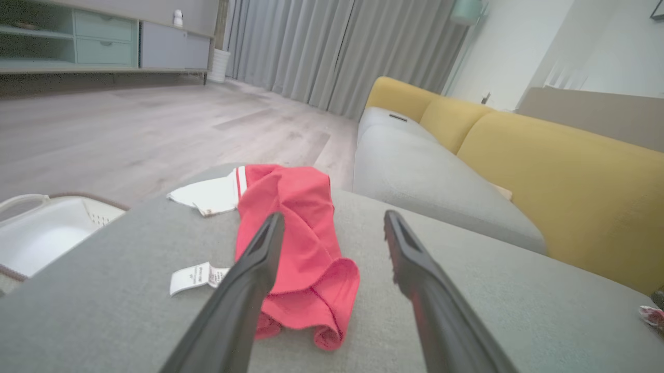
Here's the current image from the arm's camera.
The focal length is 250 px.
Taking depth into account, the surface at [317, 129] and the surface at [385, 36] are 1.83 meters apart.
From the viewpoint of this photo, the surface at [541, 160] is 0.94 meters away.
Measured point to point, the surface at [462, 66] and the surface at [203, 214] are 3.49 meters apart.
Relative to the camera, the surface at [317, 129] is deeper than the surface at [148, 338] by 2.30 meters.
